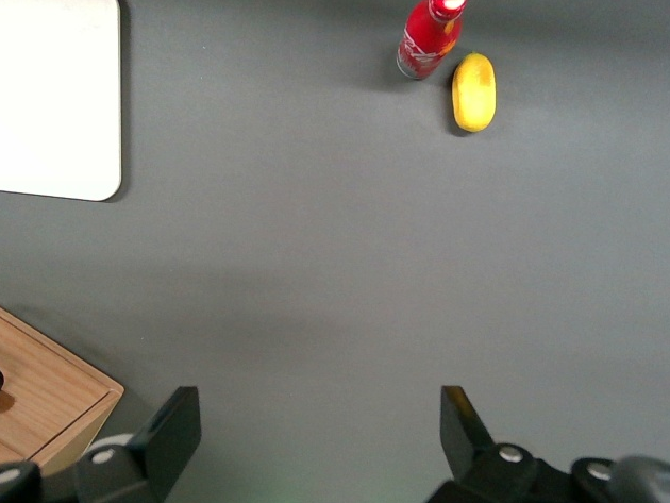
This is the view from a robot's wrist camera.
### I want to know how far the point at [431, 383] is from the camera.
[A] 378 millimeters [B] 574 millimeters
[B]

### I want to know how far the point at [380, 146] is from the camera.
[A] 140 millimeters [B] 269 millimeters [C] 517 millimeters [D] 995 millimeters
[C]

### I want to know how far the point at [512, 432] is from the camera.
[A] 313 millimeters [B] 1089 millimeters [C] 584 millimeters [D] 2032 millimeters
[C]

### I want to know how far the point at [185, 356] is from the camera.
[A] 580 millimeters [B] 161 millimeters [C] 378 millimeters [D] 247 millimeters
[A]

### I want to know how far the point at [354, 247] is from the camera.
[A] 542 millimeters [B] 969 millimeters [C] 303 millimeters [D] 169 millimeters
[A]

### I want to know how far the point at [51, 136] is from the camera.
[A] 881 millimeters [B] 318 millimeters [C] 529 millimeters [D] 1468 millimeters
[C]

